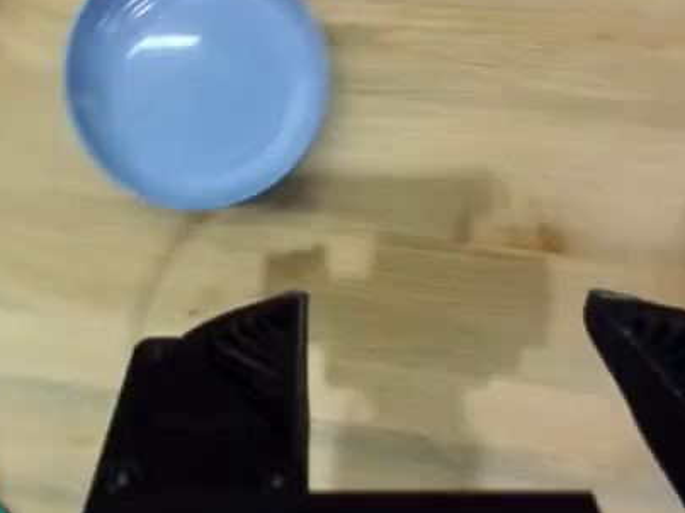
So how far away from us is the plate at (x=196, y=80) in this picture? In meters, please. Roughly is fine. 0.43 m.
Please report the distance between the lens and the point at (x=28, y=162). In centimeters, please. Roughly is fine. Somewhere near 44 cm.
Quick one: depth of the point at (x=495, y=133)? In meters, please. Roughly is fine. 0.43 m.
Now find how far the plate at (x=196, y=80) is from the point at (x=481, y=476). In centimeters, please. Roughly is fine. About 34 cm apart.
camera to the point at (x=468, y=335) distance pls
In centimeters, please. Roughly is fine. It's roughly 44 cm from the lens.
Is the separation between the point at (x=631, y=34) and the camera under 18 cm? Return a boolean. False
